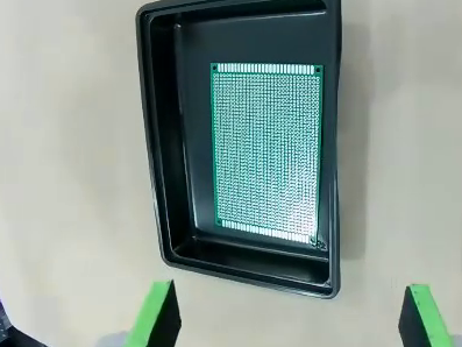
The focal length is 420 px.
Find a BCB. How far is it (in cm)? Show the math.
Location: (267, 149)
Opposite edges: (263, 234), (267, 64)
Apparent size = sqrt((267 - 263)^2 + (234 - 64)^2) = 170 px
True size ≈ 11.9 cm
Depth = focal length * true size / apparent size = 420 * 11.9 / 170 = 29.4 cm
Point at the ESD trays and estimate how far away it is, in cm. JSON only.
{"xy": [157, 154], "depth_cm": 28.3}
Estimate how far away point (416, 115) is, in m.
0.236
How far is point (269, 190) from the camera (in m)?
0.285
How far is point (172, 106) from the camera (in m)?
0.288
